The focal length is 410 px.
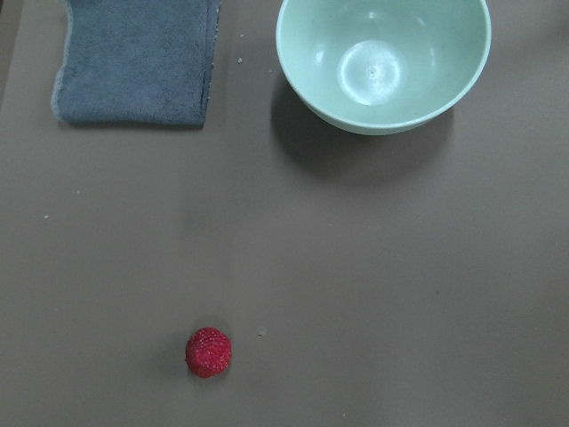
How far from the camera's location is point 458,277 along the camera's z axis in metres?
0.282

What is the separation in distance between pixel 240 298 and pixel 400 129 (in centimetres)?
15.9

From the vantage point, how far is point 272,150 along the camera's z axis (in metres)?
0.313

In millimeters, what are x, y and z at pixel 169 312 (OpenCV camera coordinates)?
(-85, 73, 299)

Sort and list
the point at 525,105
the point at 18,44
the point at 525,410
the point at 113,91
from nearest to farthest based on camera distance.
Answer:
1. the point at 525,410
2. the point at 525,105
3. the point at 113,91
4. the point at 18,44

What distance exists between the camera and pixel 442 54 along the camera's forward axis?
0.944 feet

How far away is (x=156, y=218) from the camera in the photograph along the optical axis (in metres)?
0.313

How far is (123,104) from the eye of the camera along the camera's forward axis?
317 millimetres

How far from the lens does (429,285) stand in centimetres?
28.3

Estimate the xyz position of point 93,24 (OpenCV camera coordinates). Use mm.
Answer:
(-158, -155, 338)

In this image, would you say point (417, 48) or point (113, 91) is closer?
point (417, 48)

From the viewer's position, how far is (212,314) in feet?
0.970

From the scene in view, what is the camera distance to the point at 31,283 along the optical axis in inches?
12.36

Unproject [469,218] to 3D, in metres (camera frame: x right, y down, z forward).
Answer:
(0.129, 0.004, 0.289)

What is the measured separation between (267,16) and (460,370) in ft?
0.988

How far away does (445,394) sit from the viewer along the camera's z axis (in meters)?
0.270

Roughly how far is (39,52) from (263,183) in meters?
0.229

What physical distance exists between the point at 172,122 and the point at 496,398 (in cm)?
29.9

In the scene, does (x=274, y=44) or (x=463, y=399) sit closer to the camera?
(x=463, y=399)

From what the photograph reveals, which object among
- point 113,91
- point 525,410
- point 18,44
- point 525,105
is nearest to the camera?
point 525,410

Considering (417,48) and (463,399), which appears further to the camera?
(417,48)

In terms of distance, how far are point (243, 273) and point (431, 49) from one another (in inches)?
8.31

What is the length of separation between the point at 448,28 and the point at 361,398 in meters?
0.258
